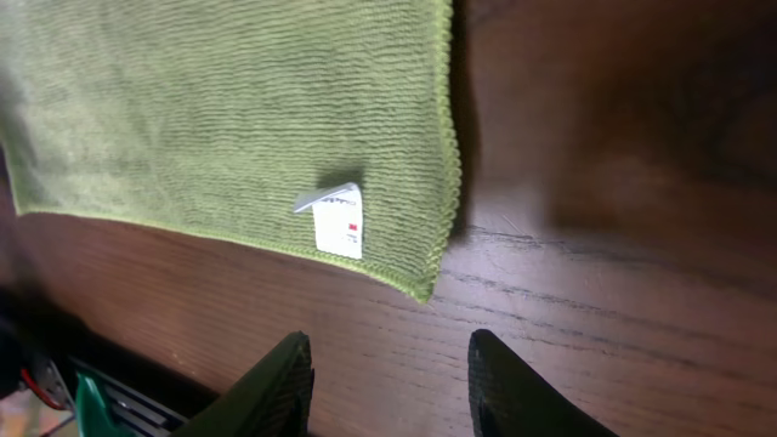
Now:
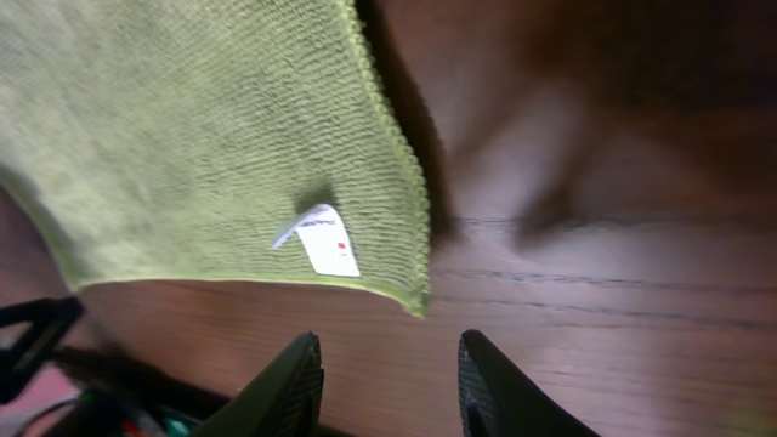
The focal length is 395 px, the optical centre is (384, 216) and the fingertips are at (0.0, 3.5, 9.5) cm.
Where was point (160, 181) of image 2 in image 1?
[179, 123]
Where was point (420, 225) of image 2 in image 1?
[446, 221]
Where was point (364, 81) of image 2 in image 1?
[436, 84]
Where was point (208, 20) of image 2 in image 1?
out of view
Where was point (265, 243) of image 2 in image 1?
[271, 209]
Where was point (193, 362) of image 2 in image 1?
[127, 317]
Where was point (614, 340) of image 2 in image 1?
[576, 360]
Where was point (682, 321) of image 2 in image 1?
[639, 352]
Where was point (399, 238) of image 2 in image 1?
[416, 231]
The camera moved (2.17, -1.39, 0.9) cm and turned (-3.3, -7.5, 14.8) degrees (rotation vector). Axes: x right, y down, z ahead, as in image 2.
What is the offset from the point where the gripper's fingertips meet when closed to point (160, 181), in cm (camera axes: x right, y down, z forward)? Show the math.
Same point in image 1: (179, 123)
Lens distortion: small
With the camera's turn undone = (179, 123) rotated by (3.3, 7.5, -14.8) degrees = (220, 152)
Parallax in x = 220 − 160 = 60 px
Pixels from centre = 220 − 384 = -164 px
Depth = (focal length × move right − pixels from centre × move ahead) ÷ parallax = (395 × 2.17 − (-164) × 0.9) ÷ 60 = (857.15 − (-147.6)) ÷ 60 = 1004.75 ÷ 60 = 16.7 cm
Right of the camera = (x − centre x) × depth ÷ focal length = (160 − 384) × 16.7 ÷ 395 = -9.5 cm
Down from the camera = (y − centre y) × depth ÷ focal length = (181 − 216) × 16.7 ÷ 395 = -1.5 cm
Offset = (right, down, depth) − fingertips = (-9.5, -1.5, 16.7) − (0.0, 3.5, 9.5) = (-9.5, -5.0, 7.2) cm
Between the fingers? no
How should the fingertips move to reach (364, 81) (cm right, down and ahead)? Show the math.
Same point in image 1: (436, 84)
Lens distortion: small
With the camera's turn undone = (436, 84) rotated by (3.3, 7.5, -14.8) degrees = (451, 39)
Parallax in x = 451 − 364 = 87 px
Pixels from centre = 451 − 384 = 67 px
Depth = (focal length × move right − pixels from centre × move ahead) ÷ parallax = (395 × 2.17 − 67 × 0.9) ÷ 87 = (857.15 − 60.3) ÷ 87 = 796.85 ÷ 87 = 9.2 cm
Right of the camera = (x − centre x) × depth ÷ focal length = (364 − 384) × 9.2 ÷ 395 = -0.5 cm
Down from the camera = (y − centre y) × depth ÷ focal length = (81 − 216) × 9.2 ÷ 395 = -3.1 cm
Offset = (right, down, depth) − fingertips = (-0.5, -3.1, 9.2) − (0.0, 3.5, 9.5) = (-0.5, -6.6, -0.3) cm
Between the fingers? no
